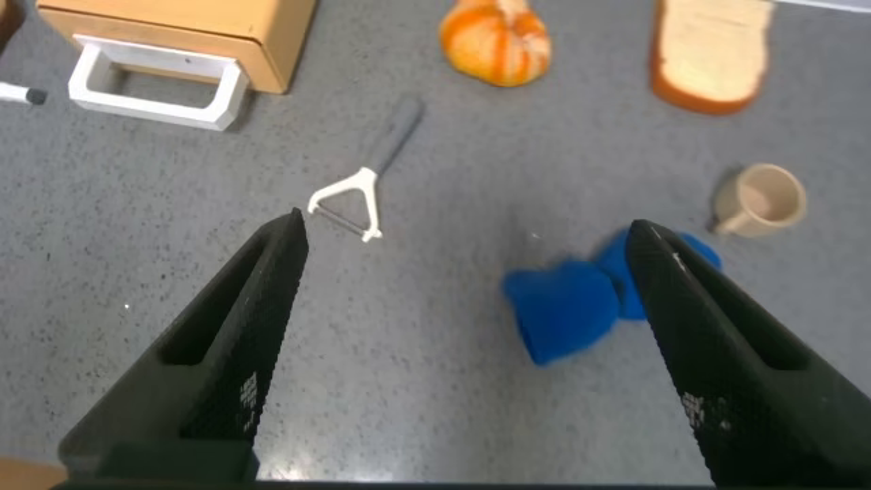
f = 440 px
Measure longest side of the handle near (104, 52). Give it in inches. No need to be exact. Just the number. 6
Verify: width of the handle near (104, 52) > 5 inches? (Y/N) N.
